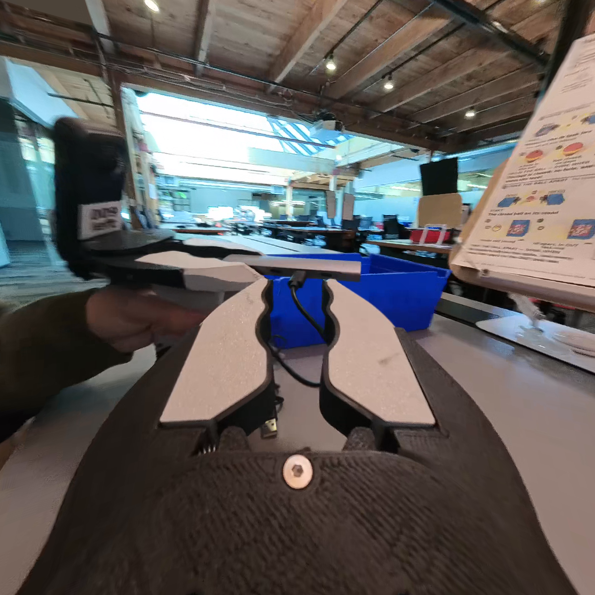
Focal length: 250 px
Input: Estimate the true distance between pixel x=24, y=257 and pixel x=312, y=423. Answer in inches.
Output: 256.2 in
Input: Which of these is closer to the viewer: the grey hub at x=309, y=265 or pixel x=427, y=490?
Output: pixel x=427, y=490
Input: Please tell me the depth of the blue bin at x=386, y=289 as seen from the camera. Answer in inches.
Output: 14.0 in
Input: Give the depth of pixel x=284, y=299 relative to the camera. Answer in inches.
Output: 12.2 in
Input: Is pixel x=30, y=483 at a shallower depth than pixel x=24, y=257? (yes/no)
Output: yes
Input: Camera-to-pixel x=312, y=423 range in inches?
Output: 8.6 in
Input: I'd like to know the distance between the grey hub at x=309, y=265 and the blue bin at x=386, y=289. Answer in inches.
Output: 8.5 in
